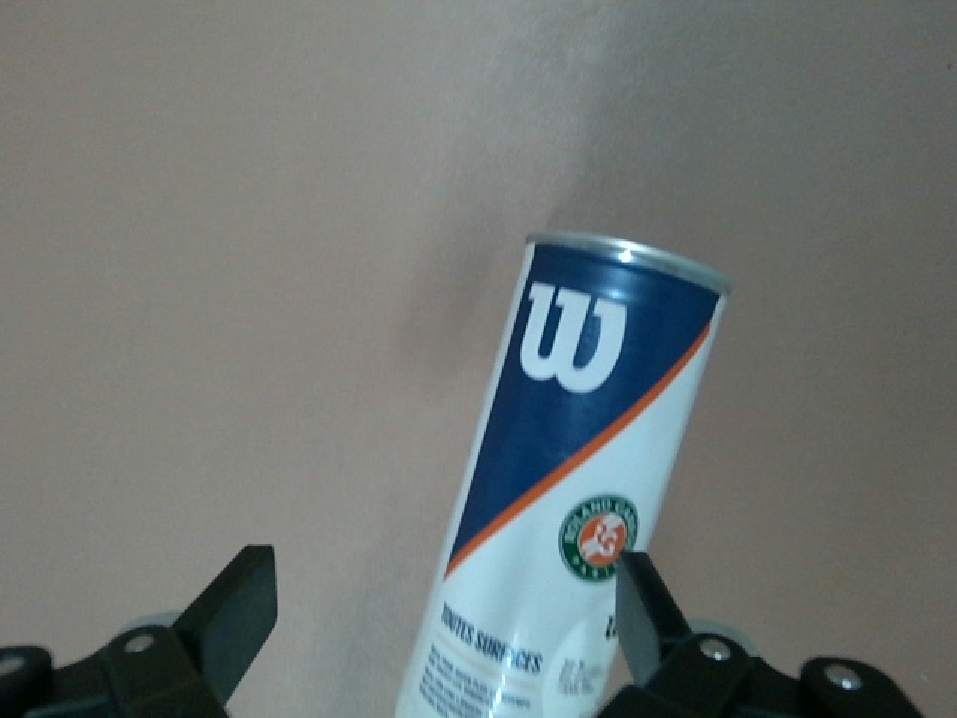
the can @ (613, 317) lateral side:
right
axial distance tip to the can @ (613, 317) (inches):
0.9
